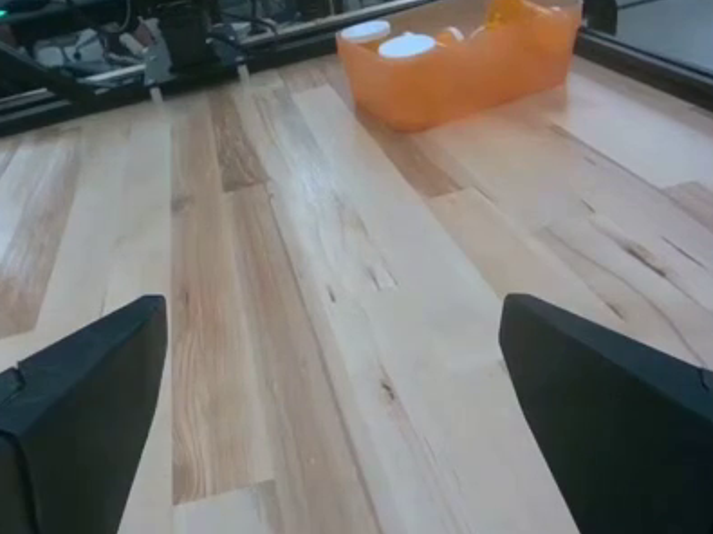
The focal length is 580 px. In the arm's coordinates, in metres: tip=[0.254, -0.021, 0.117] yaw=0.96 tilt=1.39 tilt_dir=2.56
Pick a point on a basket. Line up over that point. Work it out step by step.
Basket: pixel (459, 83)
Spot straight below the gripper: below the image
Offset right in the image ~ 0.121 m
Offset up in the image ~ 0.387 m
Image right, in the arm's axes = (cos(yaw), sin(yaw)) = (cos(0.96), sin(0.96)) = (0.574, 0.819)
Image up, in the arm's axes = (-sin(yaw), cos(yaw)) = (-0.819, 0.574)
Move = offset right * image right + offset up * image up = 0.121 * (0.574, 0.819) + 0.387 * (-0.819, 0.574) = (-0.247, 0.321) m
New position = tip + move = (0.254, -0.021) + (-0.247, 0.321) = (0.007, 0.300) m
Length of the move = sqrt((-0.247)**2 + 0.321**2) = 0.405 m
Lined up before moving (within 0.02 m)? 0.405 >= 0.02, so no
